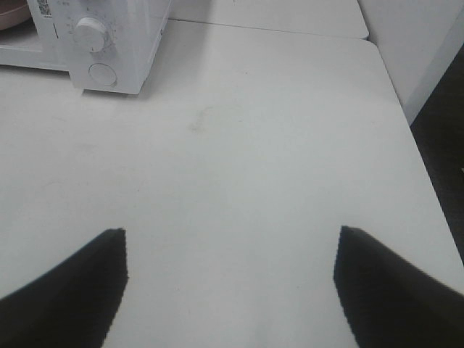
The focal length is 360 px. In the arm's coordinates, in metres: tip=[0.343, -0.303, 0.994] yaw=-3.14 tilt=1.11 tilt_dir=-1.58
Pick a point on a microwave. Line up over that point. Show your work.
Microwave: pixel (104, 41)
Where the gripper would land: below the picture
Error right in the picture ≈ -0.139 m
Error up in the picture ≈ 0.333 m
Picture right, in the arm's axes = (cos(yaw), sin(yaw)) = (cos(-3.14), sin(-3.14)) = (-1.000, -0.002)
Picture up, in the arm's axes = (-sin(yaw), cos(yaw)) = (0.002, -1.000)
Move = error right * picture right + error up * picture up = -0.139 * (-1.000, -0.002) + 0.333 * (0.002, -1.000) = (0.140, -0.333) m
Target = tip + move = (0.343, -0.303) + (0.140, -0.333) = (0.483, -0.636) m
Distance to move = sqrt(0.140^2 + (-0.333)^2) = 0.361 m
Already lined up (within 0.02 m)? 0.361 >= 0.02, so no
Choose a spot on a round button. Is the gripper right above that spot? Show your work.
Round button: pixel (104, 75)
Where the gripper would land: below the picture
Error right in the picture ≈ -0.155 m
Error up in the picture ≈ 0.349 m
Picture right, in the arm's axes = (cos(yaw), sin(yaw)) = (cos(-3.14), sin(-3.14)) = (-1.000, -0.002)
Picture up, in the arm's axes = (-sin(yaw), cos(yaw)) = (0.002, -1.000)
Move = error right * picture right + error up * picture up = -0.155 * (-1.000, -0.002) + 0.349 * (0.002, -1.000) = (0.156, -0.349) m
Target = tip + move = (0.343, -0.303) + (0.156, -0.349) = (0.499, -0.652) m
Distance to move = sqrt(0.156^2 + (-0.349)^2) = 0.382 m
Lined up (within 0.02 m)? 0.382 >= 0.02, so no
